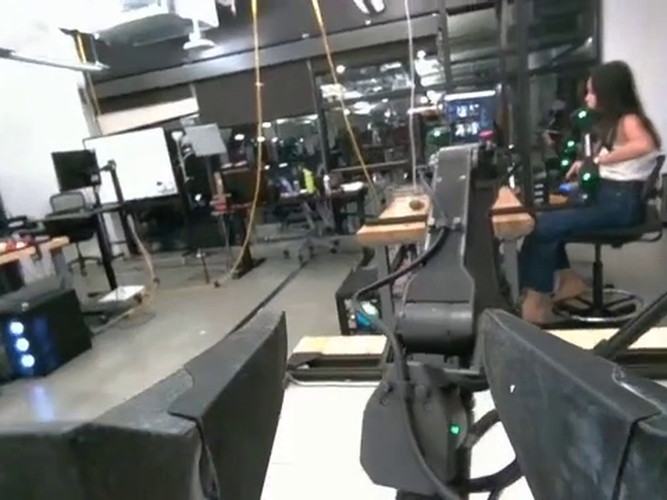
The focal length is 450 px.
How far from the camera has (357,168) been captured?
15.184 ft

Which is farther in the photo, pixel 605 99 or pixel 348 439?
pixel 605 99

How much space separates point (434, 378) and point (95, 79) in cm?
591.3

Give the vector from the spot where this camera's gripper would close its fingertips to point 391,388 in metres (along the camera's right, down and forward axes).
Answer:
(0.026, 0.072, 0.189)

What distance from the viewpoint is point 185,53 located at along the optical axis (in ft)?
16.134

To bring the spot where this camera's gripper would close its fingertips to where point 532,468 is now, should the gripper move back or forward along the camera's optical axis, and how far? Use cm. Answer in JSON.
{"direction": "back", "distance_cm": 2.8}

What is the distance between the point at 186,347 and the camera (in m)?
3.331

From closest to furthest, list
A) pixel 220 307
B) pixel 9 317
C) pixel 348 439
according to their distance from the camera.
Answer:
pixel 348 439 → pixel 9 317 → pixel 220 307

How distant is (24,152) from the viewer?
4.387m

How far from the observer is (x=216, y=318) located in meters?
3.833

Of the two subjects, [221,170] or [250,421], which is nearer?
[250,421]

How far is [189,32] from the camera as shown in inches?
191.50

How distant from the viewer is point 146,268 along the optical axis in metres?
5.517

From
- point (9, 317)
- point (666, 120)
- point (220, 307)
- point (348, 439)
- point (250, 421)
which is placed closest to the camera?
point (250, 421)

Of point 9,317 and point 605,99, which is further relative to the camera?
point 9,317

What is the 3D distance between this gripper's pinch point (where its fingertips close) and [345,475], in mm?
541

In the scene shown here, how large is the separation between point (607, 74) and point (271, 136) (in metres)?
3.446

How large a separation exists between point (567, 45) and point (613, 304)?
319.2cm

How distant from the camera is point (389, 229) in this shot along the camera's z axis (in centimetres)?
210.0

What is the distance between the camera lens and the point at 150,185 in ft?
15.202

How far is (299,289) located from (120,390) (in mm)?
1849

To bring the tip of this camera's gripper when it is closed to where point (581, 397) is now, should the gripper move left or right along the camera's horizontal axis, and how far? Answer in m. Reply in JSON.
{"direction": "right", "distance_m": 0.025}

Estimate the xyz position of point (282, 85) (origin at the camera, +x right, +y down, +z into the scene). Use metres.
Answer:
(-0.536, -1.748, 4.798)

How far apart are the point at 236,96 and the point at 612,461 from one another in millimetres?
5246

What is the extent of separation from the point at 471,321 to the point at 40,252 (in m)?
3.878

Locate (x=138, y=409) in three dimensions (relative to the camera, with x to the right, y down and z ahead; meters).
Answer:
(-0.027, 0.022, 0.061)

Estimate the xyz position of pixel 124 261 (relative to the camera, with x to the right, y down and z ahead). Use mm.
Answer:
(-2602, 148, 5633)
